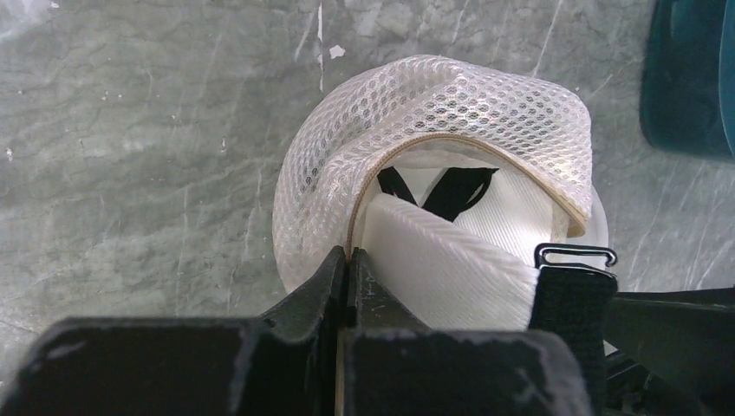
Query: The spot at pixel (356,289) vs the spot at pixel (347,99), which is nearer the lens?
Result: the spot at pixel (356,289)
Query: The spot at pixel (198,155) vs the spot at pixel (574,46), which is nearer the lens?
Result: the spot at pixel (198,155)
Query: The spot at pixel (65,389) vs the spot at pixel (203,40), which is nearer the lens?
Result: the spot at pixel (65,389)
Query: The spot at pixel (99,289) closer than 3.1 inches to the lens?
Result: no
